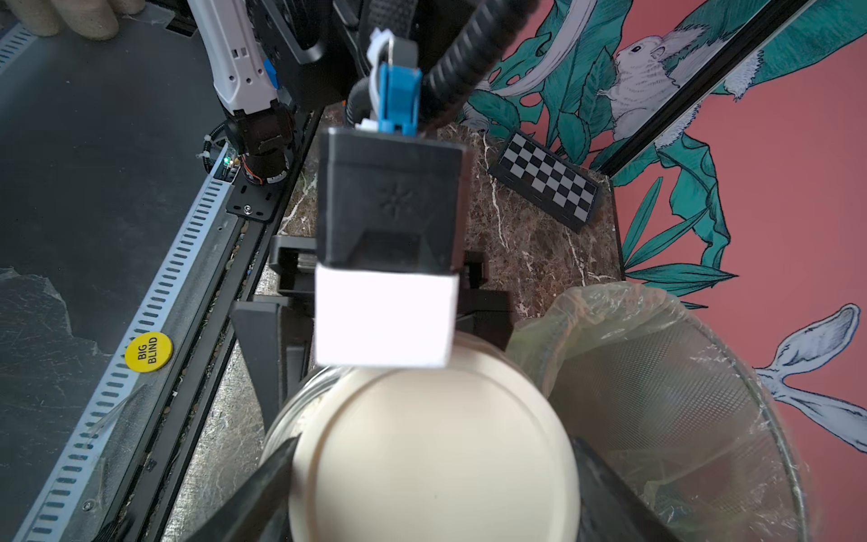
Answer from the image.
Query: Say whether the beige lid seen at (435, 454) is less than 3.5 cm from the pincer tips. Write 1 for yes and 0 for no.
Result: 1
